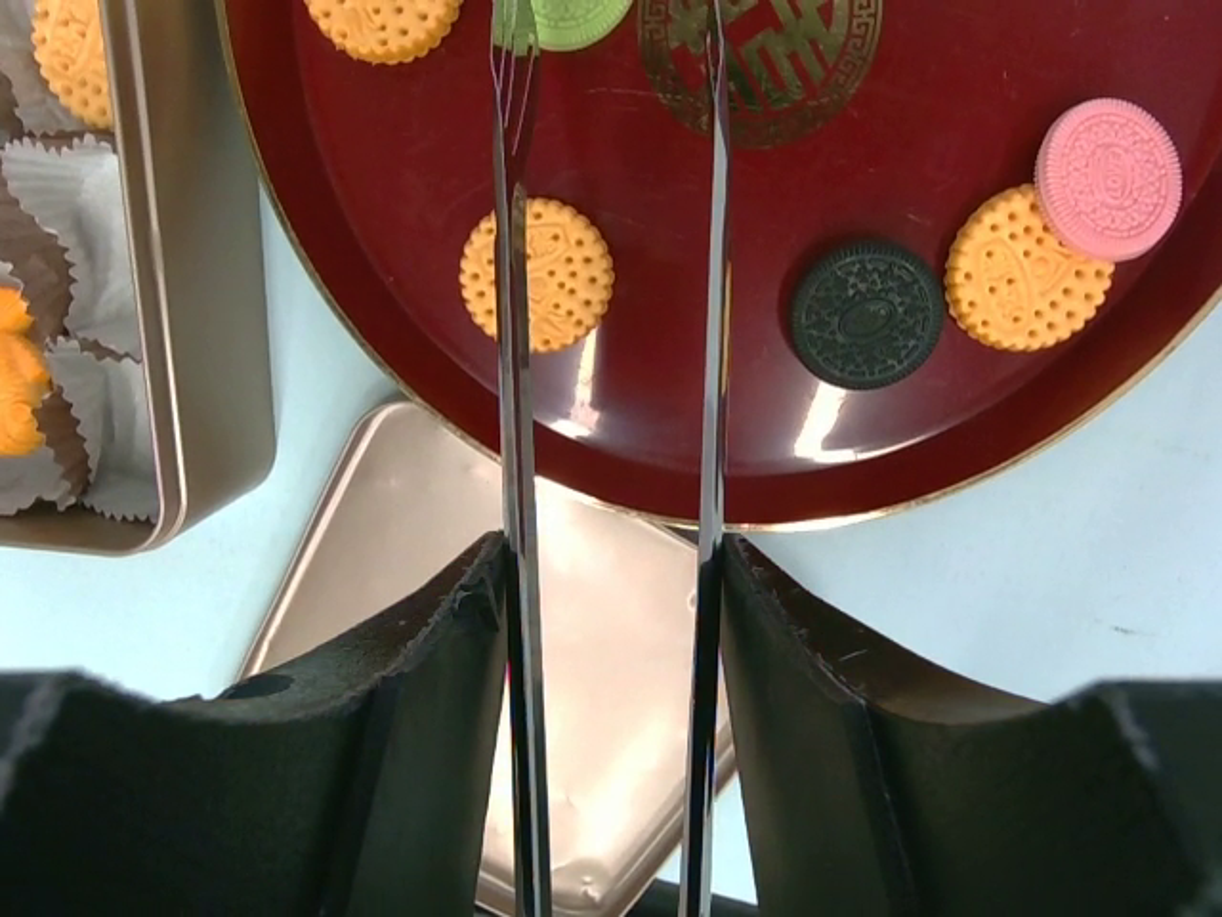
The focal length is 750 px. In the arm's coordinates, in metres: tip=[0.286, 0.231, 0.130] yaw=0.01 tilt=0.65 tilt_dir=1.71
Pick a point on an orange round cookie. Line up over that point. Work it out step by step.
Orange round cookie: at (1020, 291)
Going straight down, the gripper lands at: (649, 437)
Offset right in the image ≈ 0.111 m
Offset up in the image ≈ 0.048 m
Image right, in the arm's axes = (cos(yaw), sin(yaw)) = (cos(0.01), sin(0.01)) = (1.000, 0.010)
Image up, in the arm's axes = (-sin(yaw), cos(yaw)) = (-0.010, 1.000)
Move = offset right · image right + offset up · image up = 0.111 · (1.000, 0.010) + 0.048 · (-0.010, 1.000) = (0.111, 0.049) m
Goal = tip + move = (0.286, 0.231) + (0.111, 0.049) = (0.397, 0.280) m
Length of the move = √(0.111² + 0.049²) = 0.121 m
Lined up already (within 0.02 m)? 0.121 ≥ 0.02, so no
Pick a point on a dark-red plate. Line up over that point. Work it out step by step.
Dark-red plate: at (892, 113)
Going straight down, the gripper lands at: (649, 437)
Offset right in the image ≈ 0.073 m
Offset up in the image ≈ 0.099 m
Image right, in the arm's axes = (cos(yaw), sin(yaw)) = (cos(0.01), sin(0.01)) = (1.000, 0.010)
Image up, in the arm's axes = (-sin(yaw), cos(yaw)) = (-0.010, 1.000)
Move = offset right · image right + offset up · image up = 0.073 · (1.000, 0.010) + 0.099 · (-0.010, 1.000) = (0.072, 0.100) m
Goal = tip + move = (0.286, 0.231) + (0.072, 0.100) = (0.358, 0.331) m
Length of the move = √(0.072² + 0.100²) = 0.123 m
Lined up already (within 0.02 m)? 0.123 ≥ 0.02, so no
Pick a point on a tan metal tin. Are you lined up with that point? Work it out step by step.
Tan metal tin: at (413, 495)
Going straight down, the gripper lands at: (649, 437)
Offset right in the image ≈ -0.086 m
Offset up in the image ≈ -0.023 m
Image right, in the arm's axes = (cos(yaw), sin(yaw)) = (cos(0.01), sin(0.01)) = (1.000, 0.010)
Image up, in the arm's axes = (-sin(yaw), cos(yaw)) = (-0.010, 1.000)
Move = offset right · image right + offset up · image up = -0.086 · (1.000, 0.010) + (-0.023) · (-0.010, 1.000) = (-0.086, -0.024) m
Goal = tip + move = (0.286, 0.231) + (-0.086, -0.024) = (0.200, 0.207) m
Length of the move = √((-0.086)² + (-0.024)²) = 0.089 m
Lined up (within 0.02 m)? 0.089 ≥ 0.02, so no
